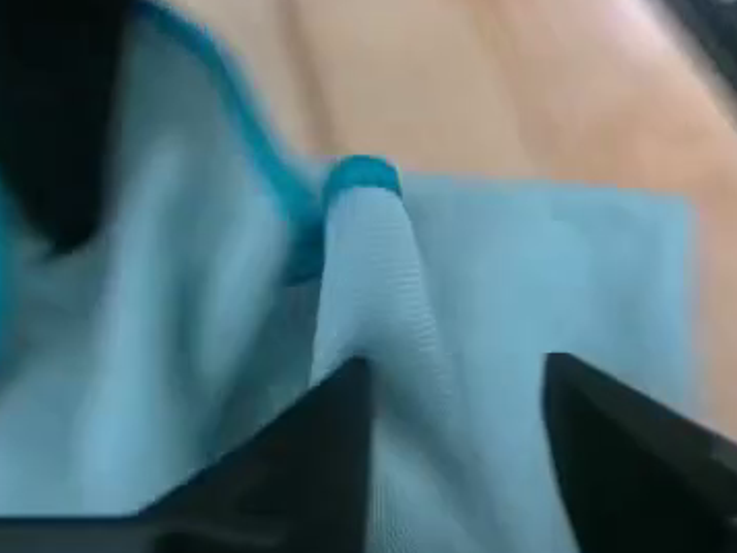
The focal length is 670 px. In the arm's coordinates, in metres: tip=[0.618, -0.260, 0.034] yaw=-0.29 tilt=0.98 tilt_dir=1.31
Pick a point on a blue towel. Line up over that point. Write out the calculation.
Blue towel: at (145, 341)
Spot straight below the gripper: (452, 417)
Error right in the picture ≈ -0.059 m
Error up in the picture ≈ 0.016 m
Picture right, in the arm's axes = (cos(yaw), sin(yaw)) = (cos(-0.29), sin(-0.29)) = (0.958, -0.286)
Picture up, in the arm's axes = (-sin(yaw), cos(yaw)) = (0.286, 0.958)
Move = error right × picture right + error up × picture up = -0.059 × (0.958, -0.286) + 0.016 × (0.286, 0.958) = (-0.052, 0.032) m
Goal = tip + move = (0.618, -0.260) + (-0.052, 0.032) = (0.566, -0.228) m
Length of the move = √((-0.052)² + 0.032²) = 0.061 m
Already lined up (within 0.02 m)? 0.061 ≥ 0.02, so no
